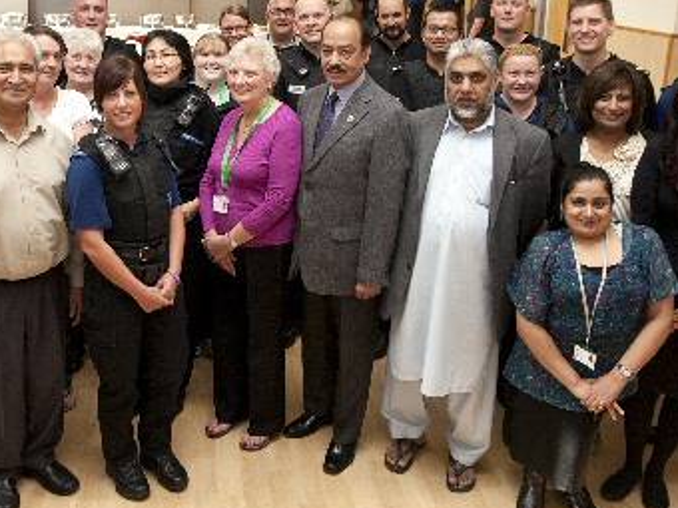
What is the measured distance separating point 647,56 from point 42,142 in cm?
726

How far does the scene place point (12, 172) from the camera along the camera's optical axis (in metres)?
2.31

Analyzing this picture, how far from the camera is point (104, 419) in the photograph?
278 cm

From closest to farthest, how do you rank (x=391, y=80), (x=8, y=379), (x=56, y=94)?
(x=8, y=379) → (x=56, y=94) → (x=391, y=80)

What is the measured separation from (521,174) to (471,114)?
0.26m

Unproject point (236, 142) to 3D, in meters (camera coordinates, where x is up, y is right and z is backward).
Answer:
(0.42, -0.38, -2.82)

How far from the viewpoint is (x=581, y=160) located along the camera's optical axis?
276 cm

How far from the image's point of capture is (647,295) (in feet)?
8.50

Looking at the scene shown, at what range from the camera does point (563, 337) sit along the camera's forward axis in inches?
105

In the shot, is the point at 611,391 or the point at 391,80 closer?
the point at 611,391

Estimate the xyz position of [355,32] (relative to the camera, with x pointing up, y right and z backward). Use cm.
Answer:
(77, 6, -268)

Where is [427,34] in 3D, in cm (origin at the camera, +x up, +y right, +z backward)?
(109, 43, -385)

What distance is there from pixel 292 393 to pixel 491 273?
132 centimetres

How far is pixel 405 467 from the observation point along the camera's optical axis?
3180 millimetres

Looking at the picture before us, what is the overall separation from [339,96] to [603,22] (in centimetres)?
131

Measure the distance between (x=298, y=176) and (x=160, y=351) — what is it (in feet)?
2.66

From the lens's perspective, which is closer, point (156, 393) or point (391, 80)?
point (156, 393)

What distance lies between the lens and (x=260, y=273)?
295 cm

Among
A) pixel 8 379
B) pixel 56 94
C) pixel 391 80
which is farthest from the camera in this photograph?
pixel 391 80

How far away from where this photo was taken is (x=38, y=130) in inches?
94.5

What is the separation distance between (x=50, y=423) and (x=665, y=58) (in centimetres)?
697

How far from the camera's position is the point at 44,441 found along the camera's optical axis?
2805 mm

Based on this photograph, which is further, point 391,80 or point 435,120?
point 391,80
